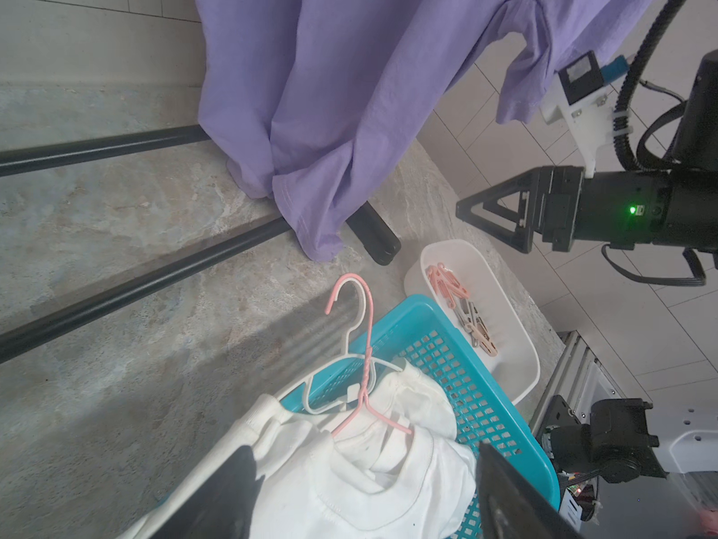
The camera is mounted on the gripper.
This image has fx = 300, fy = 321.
(1) Could you figure out which of the white garment @ (359, 471) and the spot at pixel (97, 108) is farther away?
Solution: Seen from the camera, of the white garment @ (359, 471) and the spot at pixel (97, 108) the further one is the spot at pixel (97, 108).
(2) Guess how far the spot at pixel (238, 137) is from the lens. I need it in inches.
Solution: The camera is separated from the spot at pixel (238, 137) by 15.5 inches.
(3) which one is more distant the spot at pixel (378, 254) or the spot at pixel (680, 165)
Solution: Between the spot at pixel (378, 254) and the spot at pixel (680, 165), the greater distance from the camera belongs to the spot at pixel (378, 254).
(4) What's the depth of the spot at pixel (613, 390) in this frame (inches)?
Solution: As far as I can tell, the spot at pixel (613, 390) is 25.6 inches from the camera.
(5) In this picture, how far from the camera is the spot at pixel (248, 129) (inches)?
Solution: The image puts the spot at pixel (248, 129) at a depth of 16.1 inches.
